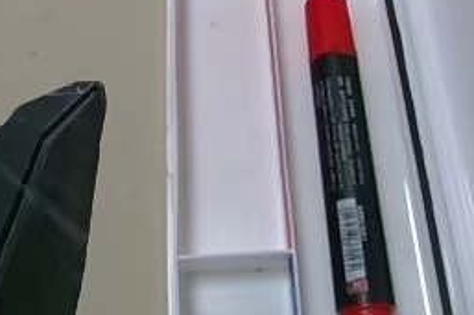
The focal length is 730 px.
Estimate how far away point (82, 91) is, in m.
0.110
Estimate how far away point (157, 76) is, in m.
0.266
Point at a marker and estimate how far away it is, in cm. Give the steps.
Location: (366, 304)
Edge pixels: (321, 164), (371, 159)
Apparent span = √((371 - 321)² + (164 - 159)²) = 50 px
Real span ≈ 1.6 cm
Distance = focal length · real span / apparent span = 730 · 1.6 / 50 = 23.4 cm
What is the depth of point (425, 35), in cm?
26.8
